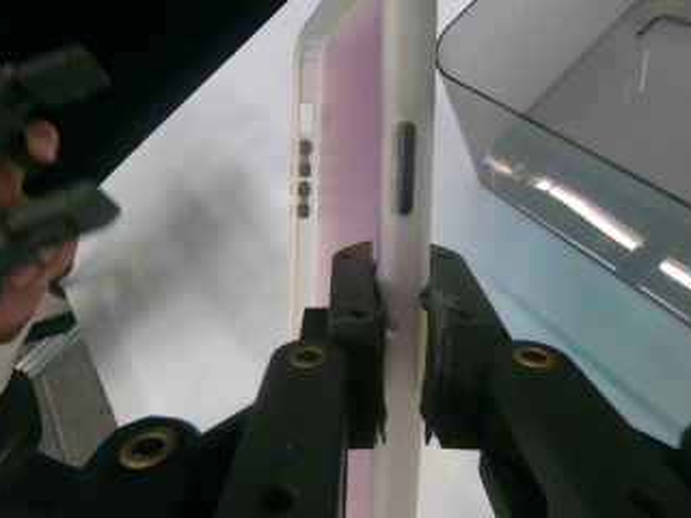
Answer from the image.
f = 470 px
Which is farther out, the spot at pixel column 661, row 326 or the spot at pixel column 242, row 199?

spot at pixel column 242, row 199

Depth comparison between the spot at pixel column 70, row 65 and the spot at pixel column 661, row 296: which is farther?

spot at pixel column 70, row 65

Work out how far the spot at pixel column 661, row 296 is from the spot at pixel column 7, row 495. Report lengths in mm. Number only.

477

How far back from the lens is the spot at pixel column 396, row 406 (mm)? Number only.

90

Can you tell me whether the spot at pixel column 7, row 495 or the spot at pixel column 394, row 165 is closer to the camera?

spot at pixel column 394, row 165

